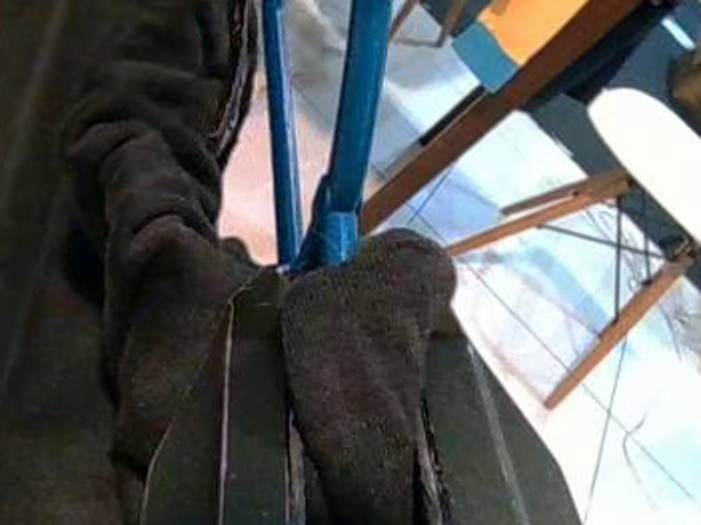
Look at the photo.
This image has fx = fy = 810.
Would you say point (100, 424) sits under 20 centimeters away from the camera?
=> yes
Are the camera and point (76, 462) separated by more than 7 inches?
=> no
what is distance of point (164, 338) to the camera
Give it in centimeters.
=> 10.3 centimeters
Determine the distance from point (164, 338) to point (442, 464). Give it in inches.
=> 1.8 inches
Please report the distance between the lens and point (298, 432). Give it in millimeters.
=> 72 millimeters
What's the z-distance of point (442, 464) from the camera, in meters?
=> 0.072 meters
